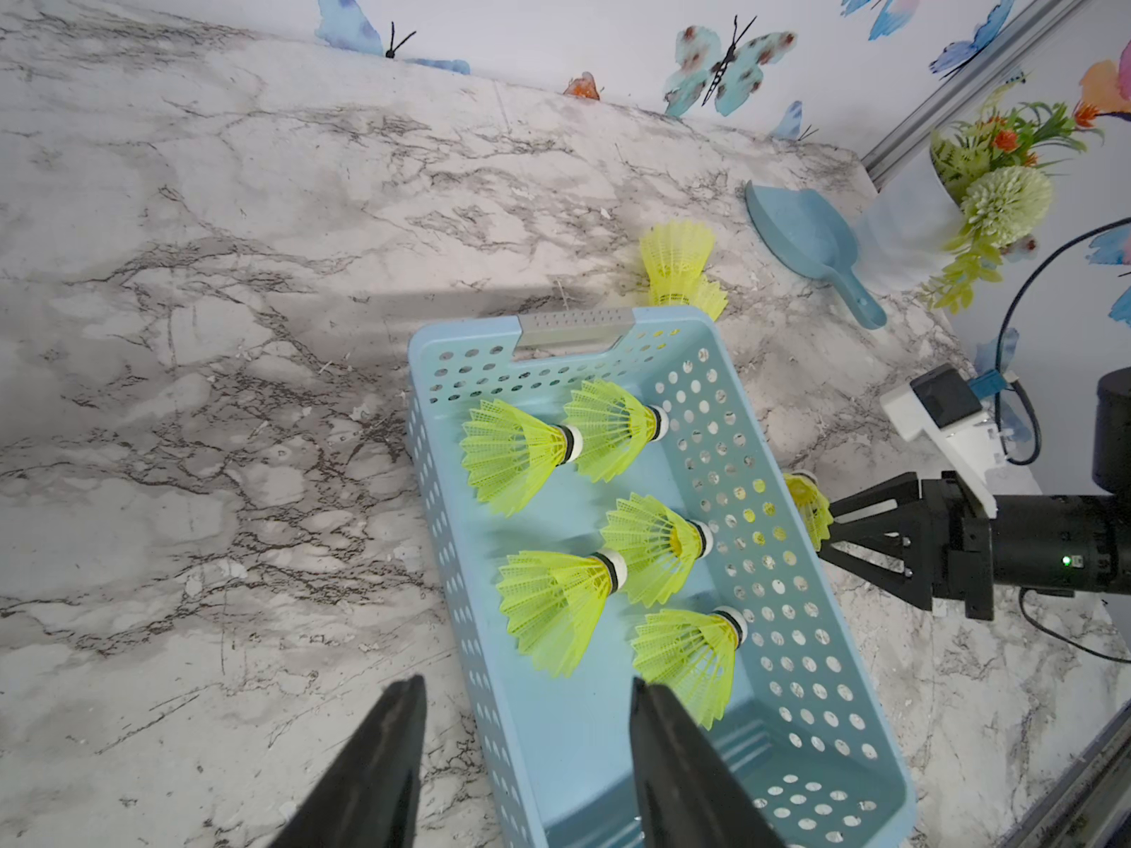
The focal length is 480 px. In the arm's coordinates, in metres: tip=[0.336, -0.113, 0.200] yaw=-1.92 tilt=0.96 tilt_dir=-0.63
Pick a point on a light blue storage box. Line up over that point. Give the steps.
Light blue storage box: pixel (574, 735)
Going straight down, the gripper lands at: (395, 684)
Gap right in the picture ≈ 0.104 m
Gap up in the picture ≈ -0.025 m
Picture right, in the arm's axes = (cos(yaw), sin(yaw)) = (cos(-1.92), sin(-1.92)) = (-0.342, -0.940)
Picture up, in the arm's axes = (-sin(yaw), cos(yaw)) = (0.940, -0.342)
Move = gap right × picture right + gap up × picture up = 0.104 × (-0.342, -0.940) + (-0.025) × (0.940, -0.342) = (-0.059, -0.089) m
Target = tip + move = (0.336, -0.113) + (-0.059, -0.089) = (0.277, -0.202) m
Distance to move = √((-0.059)² + (-0.089)²) = 0.107 m
Already lined up (within 0.02 m)? 0.107 ≥ 0.02, so no
